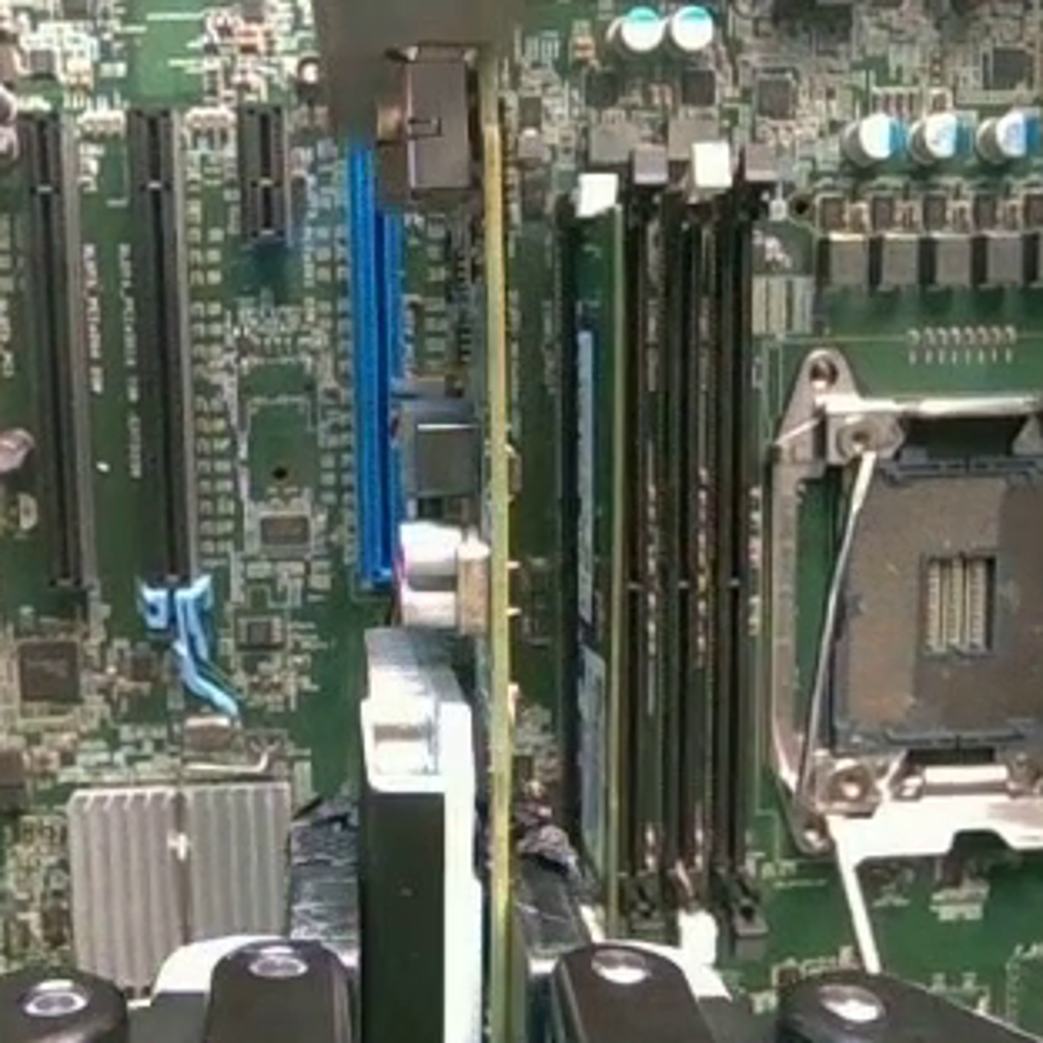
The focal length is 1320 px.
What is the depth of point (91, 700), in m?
0.262
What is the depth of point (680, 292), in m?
0.253
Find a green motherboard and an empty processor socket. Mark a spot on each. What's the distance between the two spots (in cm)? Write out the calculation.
Green motherboard: pixel (235, 446), depth ≈ 25.7 cm
Empty processor socket: pixel (951, 600), depth ≈ 26.4 cm
Offset in the image plane ≈ 14.7 cm
Depth offset = 26.4 − 25.7 = 0.7 cm
Total distance = √(offset in the image plane² + depth offset²) = √(14.7² + 0.7²) = 14.7 cm
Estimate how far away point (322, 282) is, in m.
0.254
